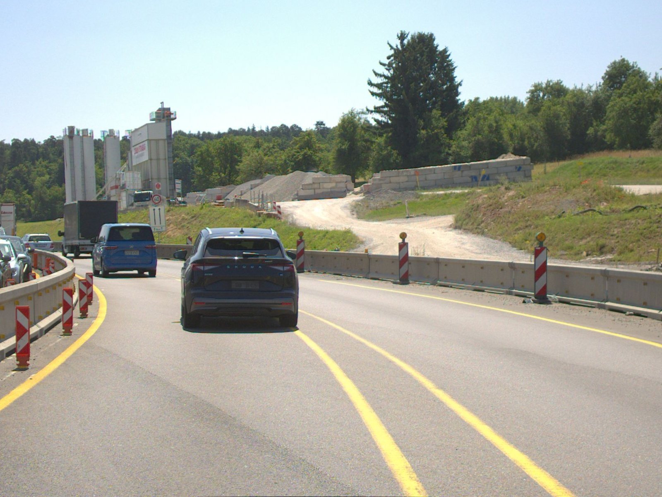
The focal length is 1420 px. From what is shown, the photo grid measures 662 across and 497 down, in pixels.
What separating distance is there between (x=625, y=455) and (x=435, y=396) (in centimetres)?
354

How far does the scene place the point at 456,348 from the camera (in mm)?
18596

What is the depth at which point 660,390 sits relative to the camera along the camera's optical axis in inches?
541

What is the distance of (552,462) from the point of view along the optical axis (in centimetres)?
952

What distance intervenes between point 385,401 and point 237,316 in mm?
8603

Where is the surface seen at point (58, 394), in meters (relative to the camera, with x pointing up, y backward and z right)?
(-1.37, -13.36, -2.57)

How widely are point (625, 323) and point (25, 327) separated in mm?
10306

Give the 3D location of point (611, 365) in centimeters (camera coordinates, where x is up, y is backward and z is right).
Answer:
(-133, -1637, 322)

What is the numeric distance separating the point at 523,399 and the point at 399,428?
8.02ft

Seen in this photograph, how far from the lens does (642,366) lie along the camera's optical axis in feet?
53.3

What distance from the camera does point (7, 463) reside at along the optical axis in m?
9.43

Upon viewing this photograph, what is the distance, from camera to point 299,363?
16.4 metres

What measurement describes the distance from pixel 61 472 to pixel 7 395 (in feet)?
14.6

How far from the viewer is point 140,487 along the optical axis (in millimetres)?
8461

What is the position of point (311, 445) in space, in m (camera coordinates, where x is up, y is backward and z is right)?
(-1.41, -10.21, -0.14)

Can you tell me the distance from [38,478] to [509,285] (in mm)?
26273

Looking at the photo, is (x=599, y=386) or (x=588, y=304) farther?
(x=588, y=304)

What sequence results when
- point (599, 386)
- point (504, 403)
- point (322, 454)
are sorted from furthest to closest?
1. point (599, 386)
2. point (504, 403)
3. point (322, 454)

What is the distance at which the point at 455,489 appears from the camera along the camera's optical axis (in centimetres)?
847

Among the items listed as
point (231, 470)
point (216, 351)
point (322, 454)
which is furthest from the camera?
point (216, 351)

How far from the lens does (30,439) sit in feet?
34.4

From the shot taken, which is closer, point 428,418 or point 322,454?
point 322,454

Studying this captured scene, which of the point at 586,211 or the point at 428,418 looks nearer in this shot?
the point at 428,418
